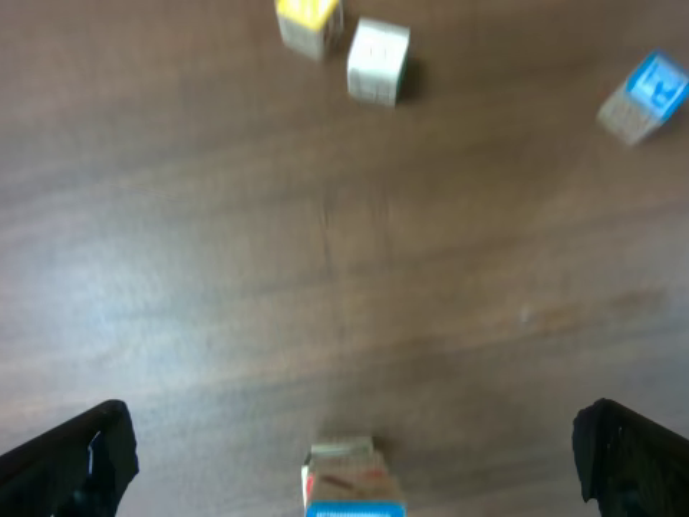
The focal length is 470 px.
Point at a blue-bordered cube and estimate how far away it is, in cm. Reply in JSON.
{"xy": [640, 106], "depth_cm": 26.1}
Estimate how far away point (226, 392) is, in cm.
26.0
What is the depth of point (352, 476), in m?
0.18
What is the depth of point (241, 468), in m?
0.25
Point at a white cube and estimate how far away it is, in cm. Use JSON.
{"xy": [379, 50], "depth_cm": 26.4}
